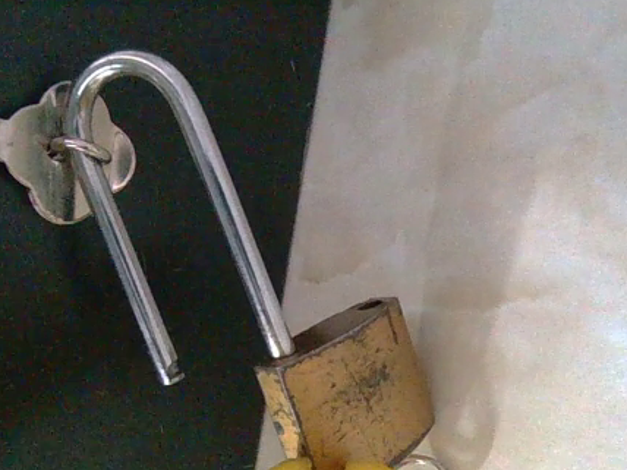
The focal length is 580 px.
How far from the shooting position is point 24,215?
0.099 meters

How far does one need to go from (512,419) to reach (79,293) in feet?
0.265

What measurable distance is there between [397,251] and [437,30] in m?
0.046

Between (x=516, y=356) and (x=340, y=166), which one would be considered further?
(x=340, y=166)

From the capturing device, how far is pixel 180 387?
0.394 ft

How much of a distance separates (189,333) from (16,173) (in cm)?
4.5

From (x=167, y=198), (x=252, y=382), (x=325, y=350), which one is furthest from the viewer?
(x=252, y=382)

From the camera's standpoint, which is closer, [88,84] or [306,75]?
[88,84]

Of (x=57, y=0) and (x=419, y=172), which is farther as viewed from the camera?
(x=419, y=172)

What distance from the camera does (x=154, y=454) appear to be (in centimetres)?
11.6

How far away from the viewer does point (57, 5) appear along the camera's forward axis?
9.7 centimetres

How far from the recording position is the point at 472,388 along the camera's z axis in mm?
105

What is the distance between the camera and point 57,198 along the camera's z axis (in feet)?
0.333

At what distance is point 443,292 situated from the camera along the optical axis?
4.37 inches

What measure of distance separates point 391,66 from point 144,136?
54mm

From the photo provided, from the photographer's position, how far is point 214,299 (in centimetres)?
12.4

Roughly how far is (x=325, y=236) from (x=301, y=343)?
4.1cm

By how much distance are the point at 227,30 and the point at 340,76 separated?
0.028 meters

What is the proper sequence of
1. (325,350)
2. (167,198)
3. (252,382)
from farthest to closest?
1. (252,382)
2. (167,198)
3. (325,350)

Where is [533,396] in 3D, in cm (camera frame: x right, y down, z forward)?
(3.8, 2.8, 9.7)

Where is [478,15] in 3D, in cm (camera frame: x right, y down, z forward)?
(3.2, -4.2, 11.3)

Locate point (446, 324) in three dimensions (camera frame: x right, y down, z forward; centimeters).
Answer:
(2.6, 1.7, 11.0)

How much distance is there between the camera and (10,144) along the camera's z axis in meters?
0.095
